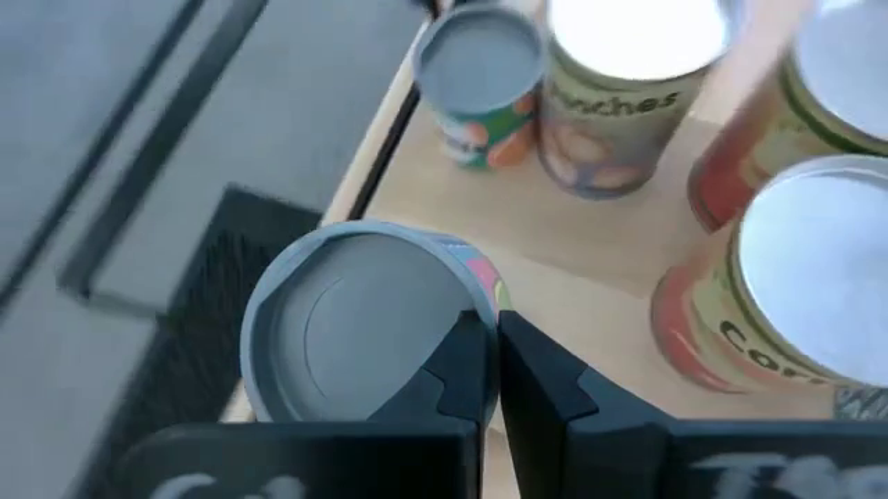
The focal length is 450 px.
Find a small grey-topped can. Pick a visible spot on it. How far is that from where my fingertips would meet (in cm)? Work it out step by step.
Where the fingertips would meet: pixel (490, 332), depth ≈ 11.0 cm
Small grey-topped can: pixel (479, 64), depth ≈ 21.0 cm
Ahead = object depth - fingertip depth = 21.0 - 11.0 = 10.0 cm
Right of the fingertips ≈ 0.4 cm
Down from the fingertips ≈ -10.8 cm
Distance = sqrt(ahead^2 + right^2 + down^2) = sqrt(10.0^2 + 0.4^2 + (-10.8)^2) = 14.7 cm
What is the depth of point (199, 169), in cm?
134.1
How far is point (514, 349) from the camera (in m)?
0.085
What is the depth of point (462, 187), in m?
0.253
